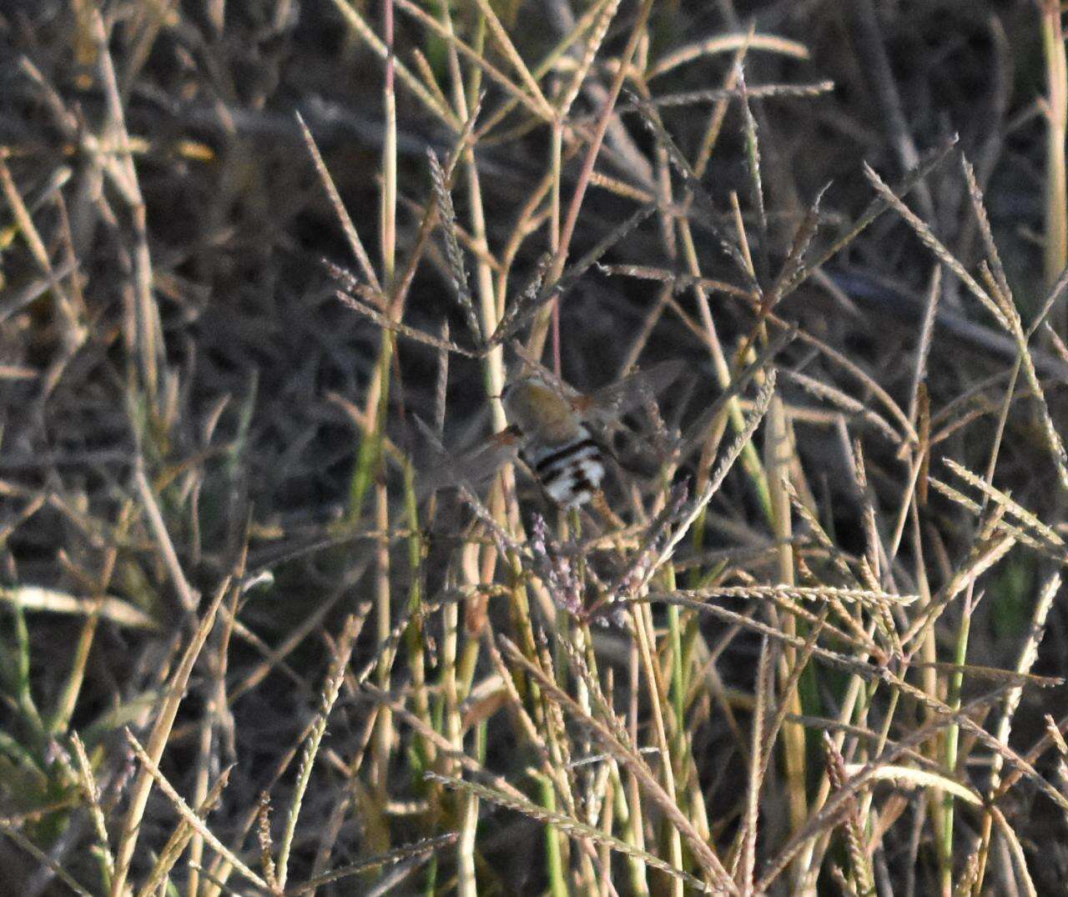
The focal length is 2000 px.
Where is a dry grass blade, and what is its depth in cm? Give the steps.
Position in the image: (567, 825)
Edges: (428, 772), (712, 889)
Apparent size = √((712 − 428)² + (889 − 772)²) = 307 px
Real size ≈ 3.1 cm
Depth = focal length × real size / apparent size = 2000 × 3.1 / 307 = 20.2 cm
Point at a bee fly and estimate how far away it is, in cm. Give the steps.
Position in the image: (559, 434)
Edges: (433, 485), (682, 368)
Apparent size = √((682 − 433)² + (485 − 368)²) = 275 px
Real size ≈ 3.7 cm
Depth = focal length × real size / apparent size = 2000 × 3.7 / 275 = 26.9 cm
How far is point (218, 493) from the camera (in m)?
0.348
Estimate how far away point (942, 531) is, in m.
0.336
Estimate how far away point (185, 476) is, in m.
0.343
